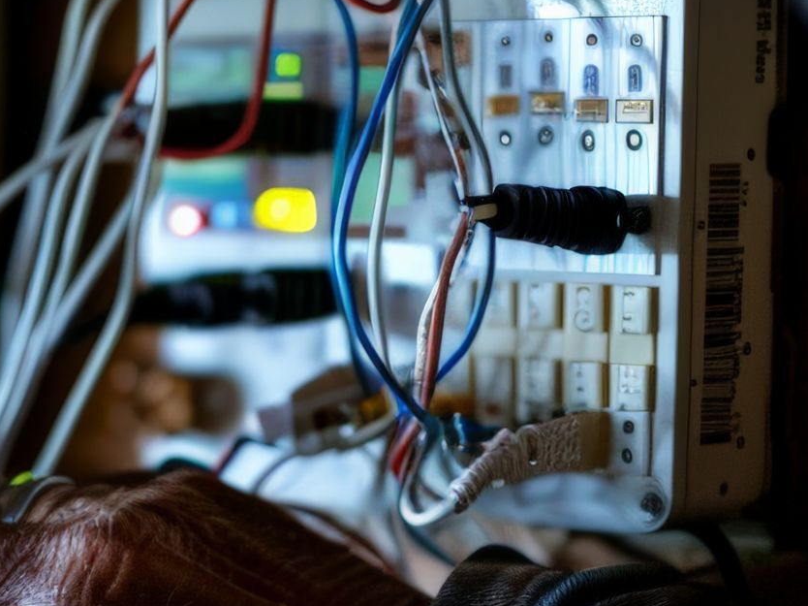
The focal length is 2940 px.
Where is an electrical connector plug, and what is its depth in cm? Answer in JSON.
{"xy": [238, 300], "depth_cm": 95.4}
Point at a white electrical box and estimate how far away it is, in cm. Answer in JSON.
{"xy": [551, 99], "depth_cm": 85.7}
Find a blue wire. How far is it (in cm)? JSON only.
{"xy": [352, 207], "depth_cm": 87.7}
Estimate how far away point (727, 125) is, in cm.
84.6
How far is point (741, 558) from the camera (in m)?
0.887
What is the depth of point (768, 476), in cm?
88.6
